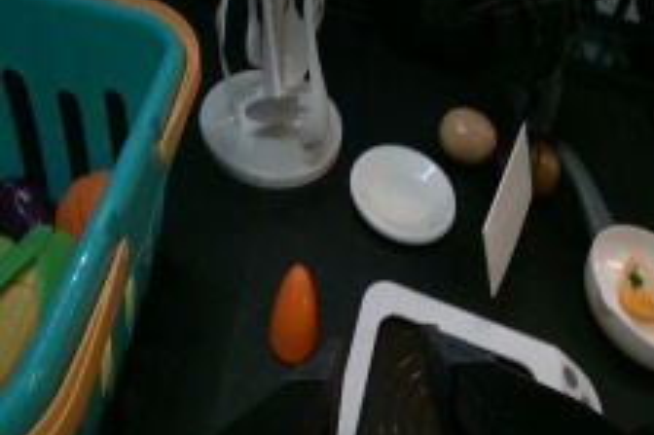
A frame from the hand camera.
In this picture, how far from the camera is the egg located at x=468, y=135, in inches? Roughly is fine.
About 17 in

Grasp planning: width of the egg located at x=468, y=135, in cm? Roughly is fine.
About 5 cm

